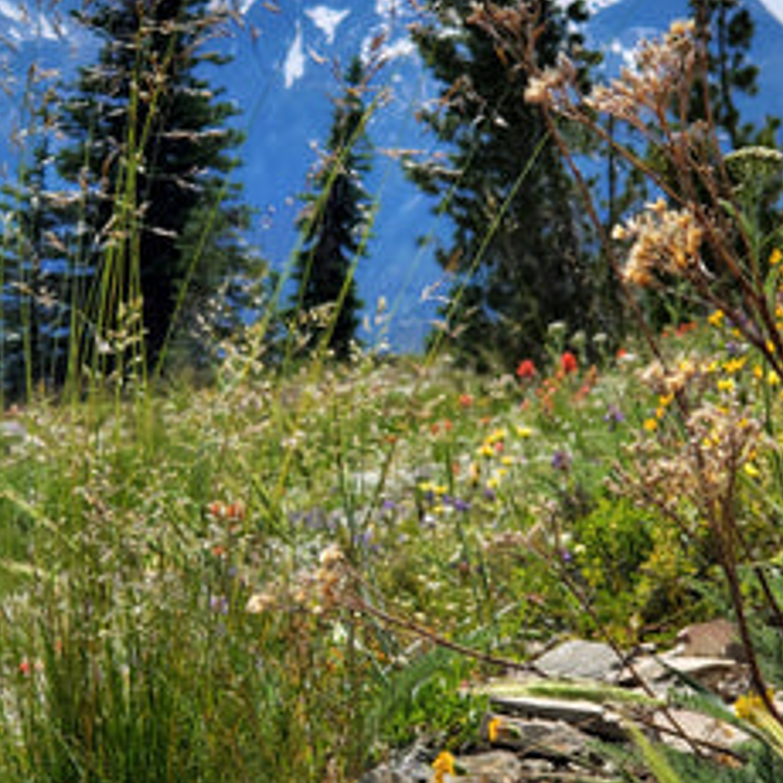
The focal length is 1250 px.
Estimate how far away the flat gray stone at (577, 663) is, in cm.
274.7
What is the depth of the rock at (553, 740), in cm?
244.1
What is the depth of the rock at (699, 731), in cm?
221.5
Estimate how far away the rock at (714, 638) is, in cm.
267.6
